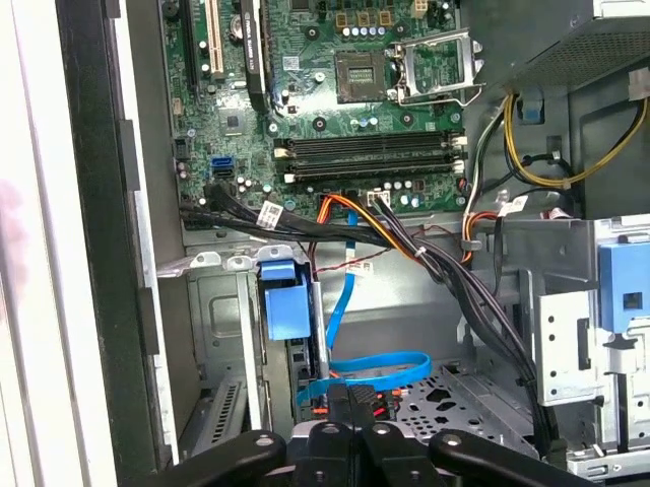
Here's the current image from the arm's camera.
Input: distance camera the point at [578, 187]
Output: 14.1 in
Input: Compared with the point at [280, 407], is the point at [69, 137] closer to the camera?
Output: yes
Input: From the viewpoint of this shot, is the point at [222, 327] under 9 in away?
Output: no
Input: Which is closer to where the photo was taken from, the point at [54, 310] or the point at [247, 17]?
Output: the point at [247, 17]
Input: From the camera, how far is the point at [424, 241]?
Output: 12.0 in
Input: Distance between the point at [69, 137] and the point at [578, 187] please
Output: 15.2 in
